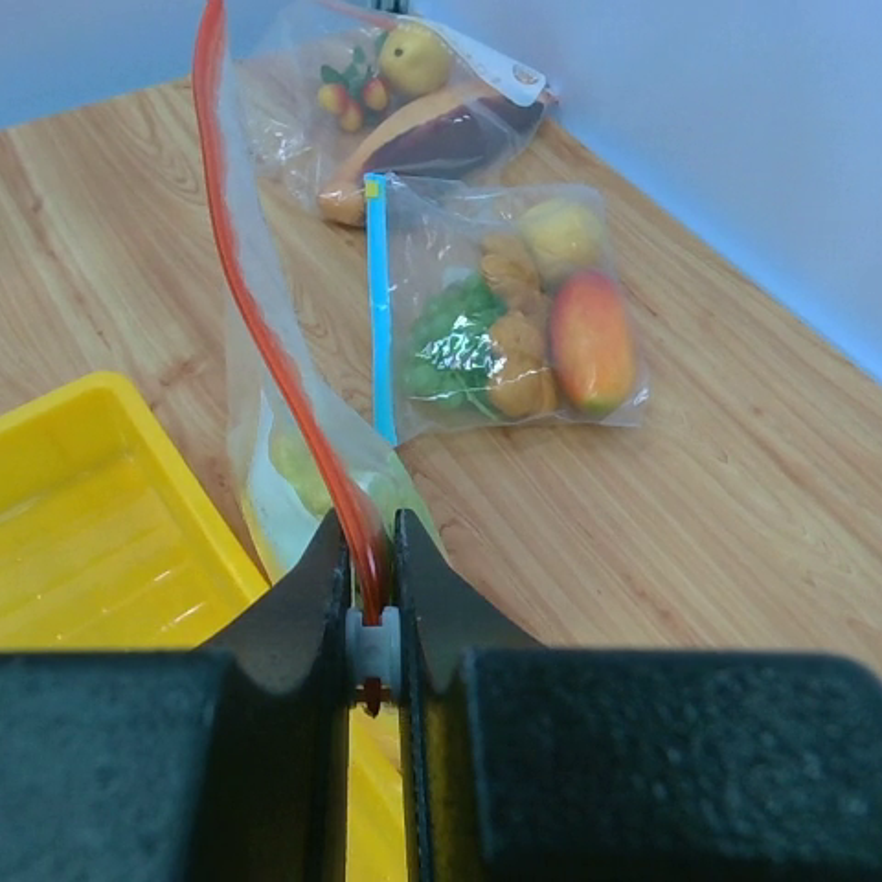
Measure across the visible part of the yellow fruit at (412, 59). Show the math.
Physical size ≈ 5.9 cm
Edge pixels: (384, 45), (447, 77)
Size in the image = √((447 - 384)² + (77 - 45)²) = 71 px
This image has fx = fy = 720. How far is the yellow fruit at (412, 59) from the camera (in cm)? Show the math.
Depth = focal length · physical size / size in the image = 720 · 5.9 / 71 = 59.8 cm
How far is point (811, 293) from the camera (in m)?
0.543
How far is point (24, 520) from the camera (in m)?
0.407
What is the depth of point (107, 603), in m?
0.385
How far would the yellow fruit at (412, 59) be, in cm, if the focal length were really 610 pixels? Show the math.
Depth = focal length · physical size / size in the image = 610 · 5.9 / 71 = 50.7 cm
